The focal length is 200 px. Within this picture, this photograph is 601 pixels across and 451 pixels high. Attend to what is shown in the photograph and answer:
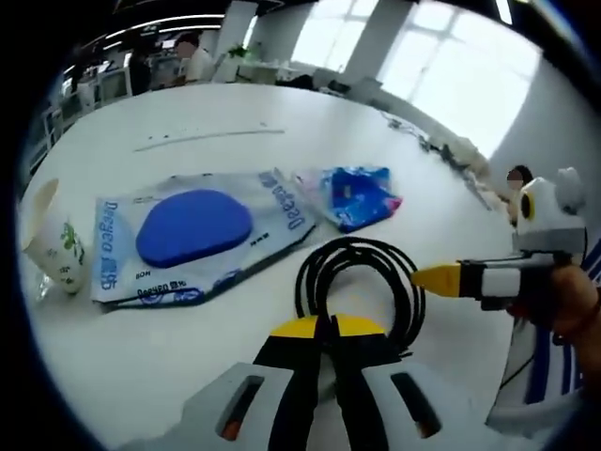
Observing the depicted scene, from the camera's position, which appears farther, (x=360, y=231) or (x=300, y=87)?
(x=300, y=87)

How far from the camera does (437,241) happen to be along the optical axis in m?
0.28

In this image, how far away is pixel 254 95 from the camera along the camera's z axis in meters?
0.52

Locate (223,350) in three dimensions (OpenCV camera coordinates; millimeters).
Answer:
(-64, 79, 103)

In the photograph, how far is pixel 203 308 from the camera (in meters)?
0.12

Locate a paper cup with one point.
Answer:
(52, 249)

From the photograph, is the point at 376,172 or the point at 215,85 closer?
the point at 376,172

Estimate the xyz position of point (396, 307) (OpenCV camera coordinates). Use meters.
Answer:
(0.069, 0.069, 0.162)

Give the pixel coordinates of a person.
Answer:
[192,58]

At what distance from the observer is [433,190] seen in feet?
1.40

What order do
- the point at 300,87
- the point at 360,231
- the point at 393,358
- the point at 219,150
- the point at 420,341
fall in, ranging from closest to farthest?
the point at 393,358 < the point at 420,341 < the point at 360,231 < the point at 219,150 < the point at 300,87

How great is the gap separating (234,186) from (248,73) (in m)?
2.88

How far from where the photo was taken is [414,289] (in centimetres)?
16.7

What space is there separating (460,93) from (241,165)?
238.6cm

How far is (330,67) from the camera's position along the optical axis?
2.44 metres

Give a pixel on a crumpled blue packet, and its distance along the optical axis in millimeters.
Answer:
(357, 195), 253 millimeters

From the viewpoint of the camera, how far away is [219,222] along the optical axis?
0.514ft

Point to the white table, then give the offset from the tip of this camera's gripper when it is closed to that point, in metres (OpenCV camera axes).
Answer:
[169, 141], offset (-0.245, -0.198, 0.106)

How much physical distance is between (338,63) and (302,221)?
3.39 m

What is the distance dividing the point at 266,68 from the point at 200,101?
248.7cm

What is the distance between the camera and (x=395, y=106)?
1.97 metres
